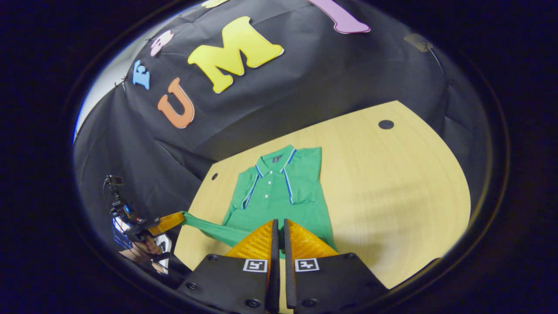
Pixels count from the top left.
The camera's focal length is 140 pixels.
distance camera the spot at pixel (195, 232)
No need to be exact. around 43 cm
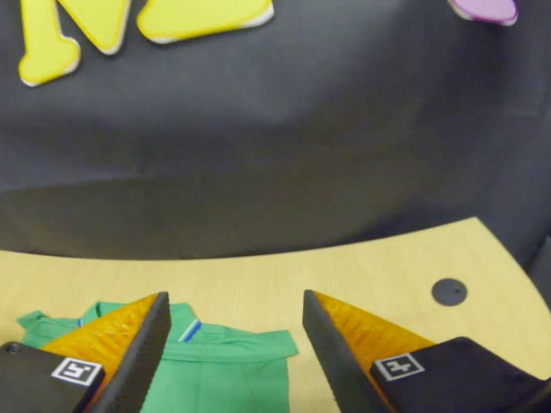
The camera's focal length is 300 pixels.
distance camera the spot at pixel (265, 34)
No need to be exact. around 24 cm
